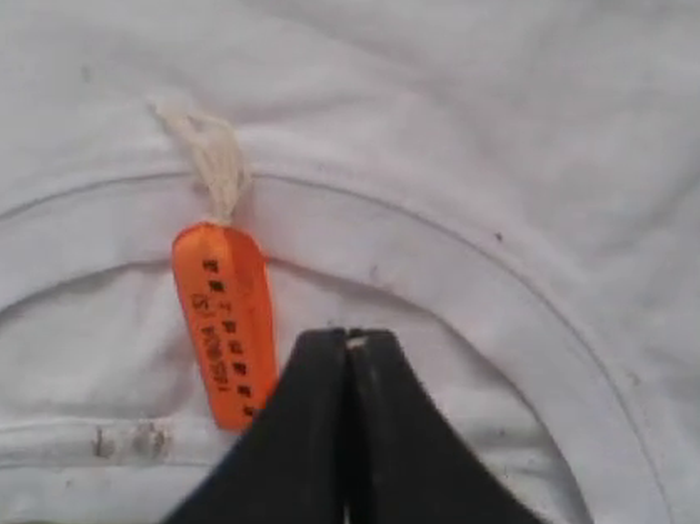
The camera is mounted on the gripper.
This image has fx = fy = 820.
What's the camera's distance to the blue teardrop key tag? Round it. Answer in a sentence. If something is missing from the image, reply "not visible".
not visible
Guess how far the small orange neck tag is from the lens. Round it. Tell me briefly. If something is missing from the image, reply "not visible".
Approximately 17 centimetres.
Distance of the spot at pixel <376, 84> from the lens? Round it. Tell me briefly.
Roughly 16 centimetres.
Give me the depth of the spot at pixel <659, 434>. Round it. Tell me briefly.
Maybe 18 centimetres.
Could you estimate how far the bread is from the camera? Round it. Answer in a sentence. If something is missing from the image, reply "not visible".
not visible
